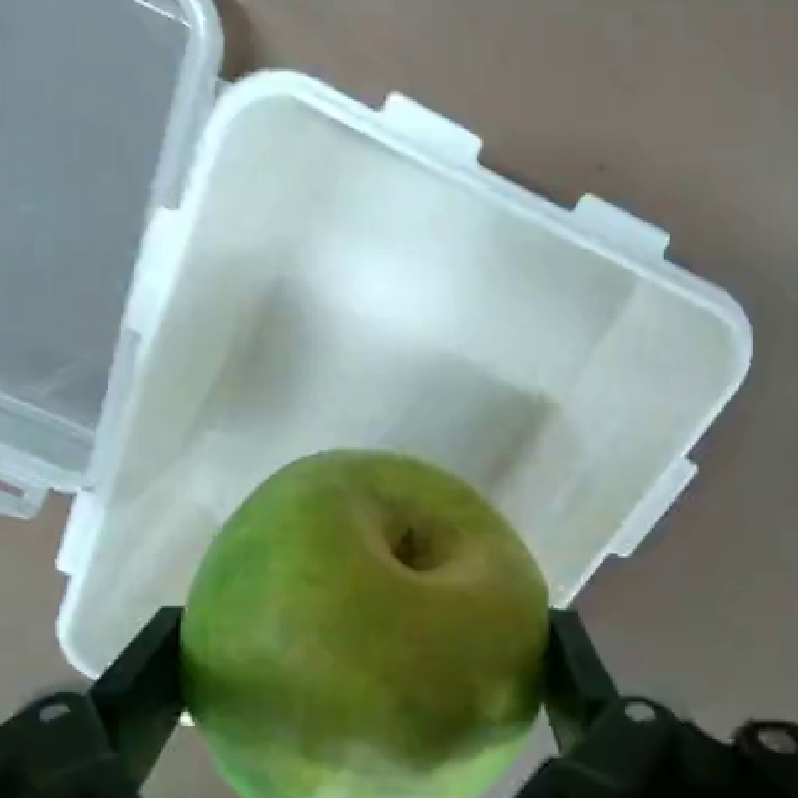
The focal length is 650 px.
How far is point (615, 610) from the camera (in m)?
0.325
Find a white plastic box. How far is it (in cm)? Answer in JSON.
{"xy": [345, 284], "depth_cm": 26.7}
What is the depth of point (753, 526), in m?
0.297
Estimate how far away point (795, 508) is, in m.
0.291
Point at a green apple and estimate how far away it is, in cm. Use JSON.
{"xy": [367, 622], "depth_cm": 11.6}
